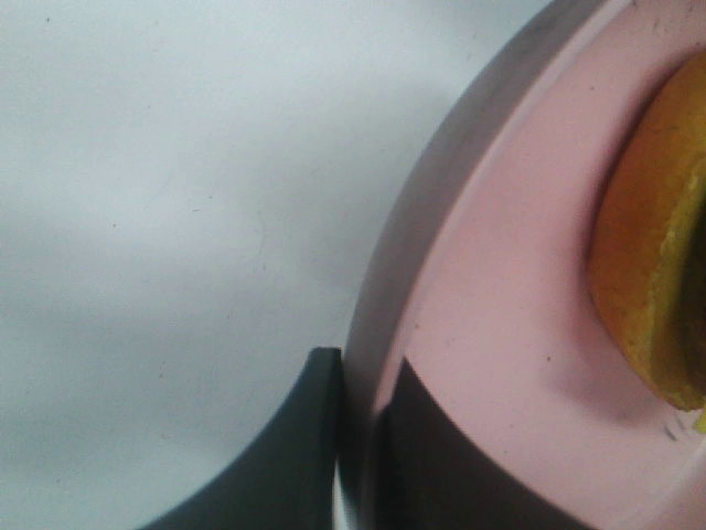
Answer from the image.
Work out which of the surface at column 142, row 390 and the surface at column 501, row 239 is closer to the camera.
the surface at column 501, row 239
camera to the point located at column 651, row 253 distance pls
roughly 12.1 centimetres
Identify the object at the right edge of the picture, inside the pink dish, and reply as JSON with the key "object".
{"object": "orange-brown rounded item with a dark side"}
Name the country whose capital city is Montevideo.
Uruguay
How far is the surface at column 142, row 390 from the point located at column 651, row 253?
roughly 20.5 centimetres
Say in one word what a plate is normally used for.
Serving
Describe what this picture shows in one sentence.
A close-up view from above shows dark gripper tips at the rim of a pink dish holding an orange-brown rounded object, on a pale, speckled surface.
